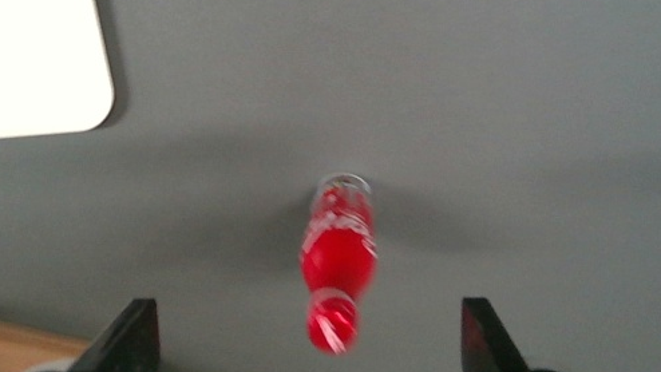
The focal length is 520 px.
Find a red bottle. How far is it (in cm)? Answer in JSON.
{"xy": [337, 250], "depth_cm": 31.8}
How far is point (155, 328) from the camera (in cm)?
13.9
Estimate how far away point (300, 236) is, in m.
0.455
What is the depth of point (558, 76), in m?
0.410
